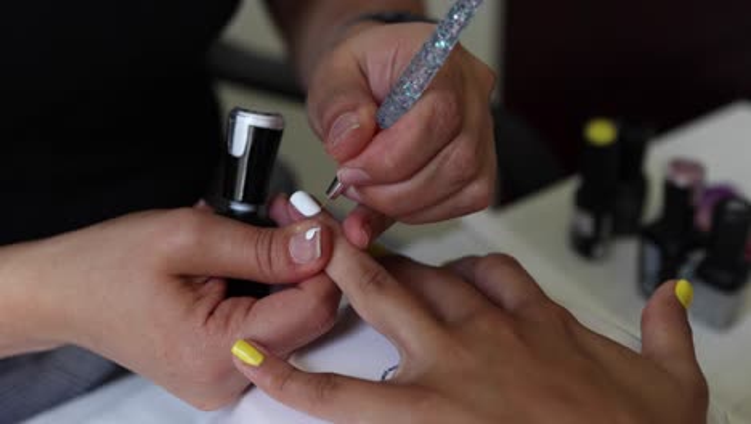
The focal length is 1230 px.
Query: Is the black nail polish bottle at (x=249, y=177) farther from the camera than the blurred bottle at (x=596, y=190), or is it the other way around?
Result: The blurred bottle.
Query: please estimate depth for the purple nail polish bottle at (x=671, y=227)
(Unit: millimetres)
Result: Around 639 mm.
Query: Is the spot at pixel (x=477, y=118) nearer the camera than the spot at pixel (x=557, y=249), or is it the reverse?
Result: The spot at pixel (x=477, y=118).
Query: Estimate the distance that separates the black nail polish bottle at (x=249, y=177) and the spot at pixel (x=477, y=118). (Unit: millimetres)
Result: Around 103 mm.
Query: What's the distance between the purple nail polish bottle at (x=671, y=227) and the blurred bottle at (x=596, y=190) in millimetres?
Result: Around 55 mm.
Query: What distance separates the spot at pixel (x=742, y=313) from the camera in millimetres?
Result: Around 653 mm.
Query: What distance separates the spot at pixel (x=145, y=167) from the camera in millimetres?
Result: Around 707 mm.
